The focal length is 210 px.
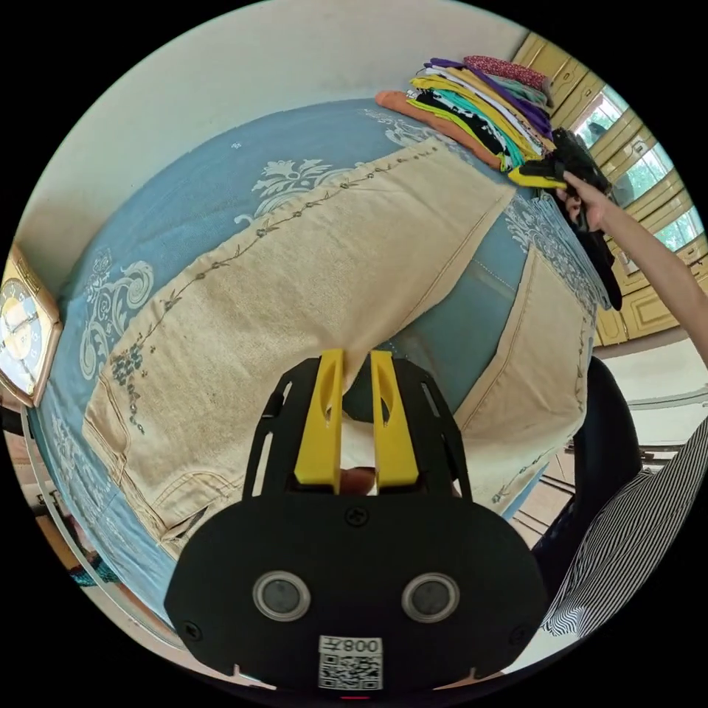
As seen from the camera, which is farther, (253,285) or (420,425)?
(253,285)

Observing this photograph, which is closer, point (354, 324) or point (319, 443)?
point (319, 443)

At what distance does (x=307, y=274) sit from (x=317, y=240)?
47 millimetres

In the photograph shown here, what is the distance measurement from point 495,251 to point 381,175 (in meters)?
0.21

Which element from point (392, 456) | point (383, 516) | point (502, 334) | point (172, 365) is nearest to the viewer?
point (383, 516)

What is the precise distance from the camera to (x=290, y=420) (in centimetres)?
7.9

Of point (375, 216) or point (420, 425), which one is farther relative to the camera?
point (375, 216)

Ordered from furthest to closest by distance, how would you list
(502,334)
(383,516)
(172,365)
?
(502,334)
(172,365)
(383,516)

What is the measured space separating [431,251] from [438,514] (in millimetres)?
266

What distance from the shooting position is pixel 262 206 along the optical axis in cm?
21.1

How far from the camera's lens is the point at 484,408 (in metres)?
0.20

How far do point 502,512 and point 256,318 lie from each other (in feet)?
1.20

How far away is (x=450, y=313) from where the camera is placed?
0.22 m

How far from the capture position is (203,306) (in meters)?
0.18

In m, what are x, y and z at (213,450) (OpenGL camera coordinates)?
(-0.138, -0.085, -0.160)

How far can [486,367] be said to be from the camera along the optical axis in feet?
0.70

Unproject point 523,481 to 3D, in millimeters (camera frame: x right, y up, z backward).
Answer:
(216, -156, -188)

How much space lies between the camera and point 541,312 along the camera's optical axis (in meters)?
0.24

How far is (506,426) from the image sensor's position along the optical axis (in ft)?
0.65

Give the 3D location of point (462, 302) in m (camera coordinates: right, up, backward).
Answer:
(0.124, 0.069, -0.223)

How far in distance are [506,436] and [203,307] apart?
365 mm

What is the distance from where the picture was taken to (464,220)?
9.72 inches

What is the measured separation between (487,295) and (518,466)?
8.64 inches
